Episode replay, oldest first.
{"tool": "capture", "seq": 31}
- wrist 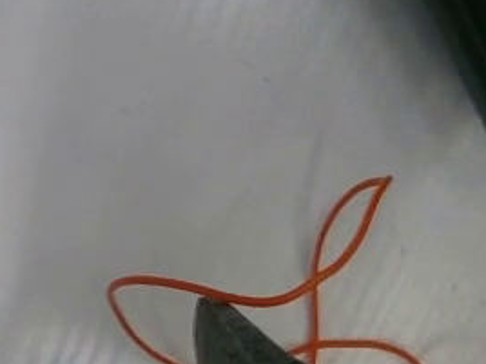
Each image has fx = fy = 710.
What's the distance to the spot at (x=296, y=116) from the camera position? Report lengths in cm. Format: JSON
{"value_cm": 20.0}
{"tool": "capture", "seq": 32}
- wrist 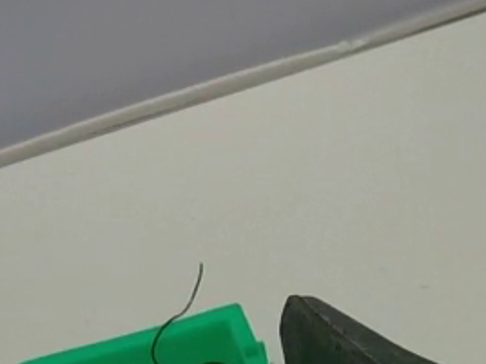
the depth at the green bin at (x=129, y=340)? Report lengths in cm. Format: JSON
{"value_cm": 34.8}
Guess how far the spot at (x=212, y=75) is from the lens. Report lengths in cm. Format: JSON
{"value_cm": 74.1}
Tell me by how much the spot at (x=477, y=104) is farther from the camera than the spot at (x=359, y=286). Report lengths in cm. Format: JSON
{"value_cm": 14.6}
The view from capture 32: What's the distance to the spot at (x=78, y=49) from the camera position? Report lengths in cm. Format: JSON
{"value_cm": 67.5}
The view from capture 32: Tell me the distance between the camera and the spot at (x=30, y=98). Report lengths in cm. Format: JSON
{"value_cm": 68.5}
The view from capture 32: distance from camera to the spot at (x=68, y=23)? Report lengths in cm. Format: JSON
{"value_cm": 65.8}
